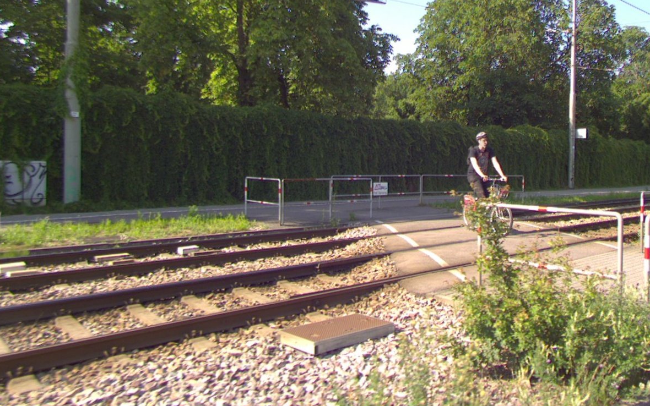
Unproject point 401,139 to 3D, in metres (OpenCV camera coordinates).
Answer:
(3.05, -2.44, 21.51)

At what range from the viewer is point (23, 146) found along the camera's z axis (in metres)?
13.6

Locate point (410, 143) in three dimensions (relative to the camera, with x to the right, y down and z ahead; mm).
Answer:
(3493, -2338, 21845)

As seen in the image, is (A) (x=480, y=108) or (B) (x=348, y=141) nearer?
(B) (x=348, y=141)

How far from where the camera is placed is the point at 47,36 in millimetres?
20396

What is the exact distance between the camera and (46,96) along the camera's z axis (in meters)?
14.0

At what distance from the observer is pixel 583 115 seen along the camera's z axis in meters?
33.6

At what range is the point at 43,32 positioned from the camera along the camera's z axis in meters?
20.4

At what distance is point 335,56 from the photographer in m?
19.5

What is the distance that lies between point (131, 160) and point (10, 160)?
2815mm

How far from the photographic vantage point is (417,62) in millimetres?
41589

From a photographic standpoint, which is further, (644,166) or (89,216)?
(644,166)

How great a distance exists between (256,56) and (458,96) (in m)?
21.9

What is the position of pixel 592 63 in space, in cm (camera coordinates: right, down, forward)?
(1548, -772, 3002)

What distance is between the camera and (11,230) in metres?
9.91

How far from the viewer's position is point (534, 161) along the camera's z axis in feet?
91.2

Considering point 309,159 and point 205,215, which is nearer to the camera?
point 205,215

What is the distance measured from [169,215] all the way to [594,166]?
27.7 m

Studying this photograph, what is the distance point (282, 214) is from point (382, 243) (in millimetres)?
5418

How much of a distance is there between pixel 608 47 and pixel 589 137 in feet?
16.7

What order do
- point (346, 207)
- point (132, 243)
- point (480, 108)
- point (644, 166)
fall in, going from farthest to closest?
1. point (644, 166)
2. point (480, 108)
3. point (346, 207)
4. point (132, 243)

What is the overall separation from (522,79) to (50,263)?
2888 centimetres

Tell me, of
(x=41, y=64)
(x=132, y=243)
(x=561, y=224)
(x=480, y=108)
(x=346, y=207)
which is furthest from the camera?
(x=480, y=108)
